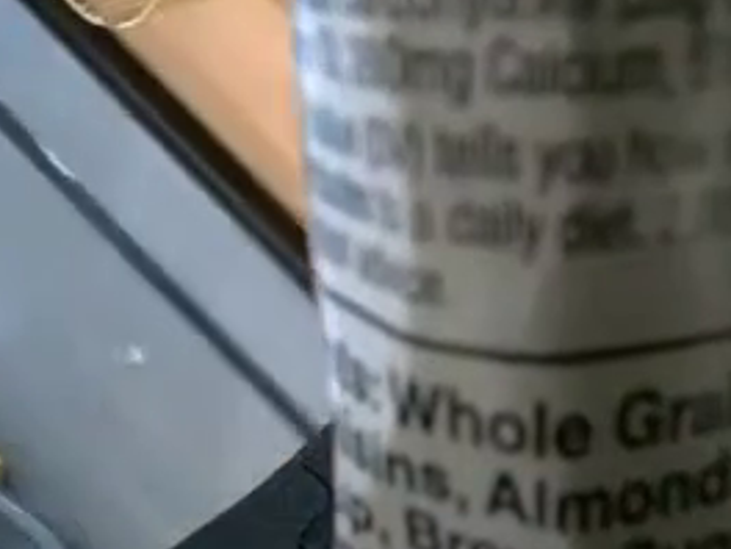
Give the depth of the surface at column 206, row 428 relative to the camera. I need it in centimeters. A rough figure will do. That's 229 centimeters.
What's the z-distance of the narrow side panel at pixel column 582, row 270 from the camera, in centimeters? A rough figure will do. 5 centimeters, roughly.
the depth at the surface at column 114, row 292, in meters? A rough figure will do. The camera is 2.25 meters from the surface at column 114, row 292.
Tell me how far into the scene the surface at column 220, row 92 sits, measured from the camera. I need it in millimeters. 519 millimeters, roughly.
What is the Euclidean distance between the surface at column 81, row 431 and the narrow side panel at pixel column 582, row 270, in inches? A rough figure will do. Best guess: 109 inches.
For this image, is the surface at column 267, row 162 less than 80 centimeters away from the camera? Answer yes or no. Yes
